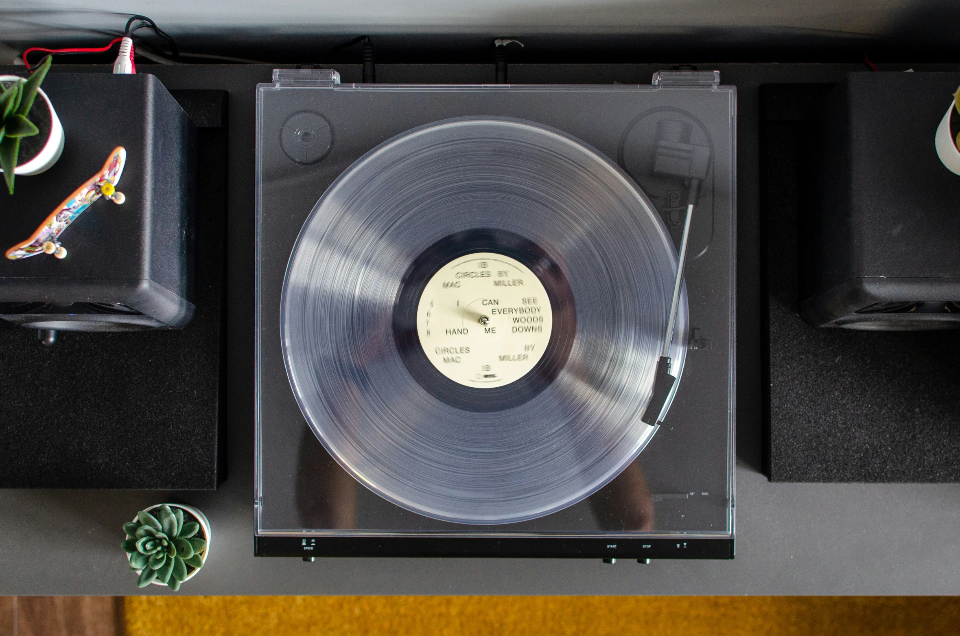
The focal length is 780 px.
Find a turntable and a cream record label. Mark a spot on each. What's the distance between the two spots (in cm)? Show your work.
Turntable: at (497, 319), depth ≈ 58.3 cm
Cream record label: at (484, 320), depth ≈ 58.1 cm
Offset across the image ≈ 1.0 cm
Depth offset = 58.3 - 58.1 = 0.2 cm
Straight-line distance = √(offset across the image² + depth offset²) = √(1.0² + 0.2²) = 1.0 cm
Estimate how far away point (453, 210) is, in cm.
56.9
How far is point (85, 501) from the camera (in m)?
0.637
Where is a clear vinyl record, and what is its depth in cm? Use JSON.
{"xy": [479, 319], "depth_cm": 58.1}
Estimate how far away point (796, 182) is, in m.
0.624
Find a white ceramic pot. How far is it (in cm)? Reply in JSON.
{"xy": [202, 527], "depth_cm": 60.9}
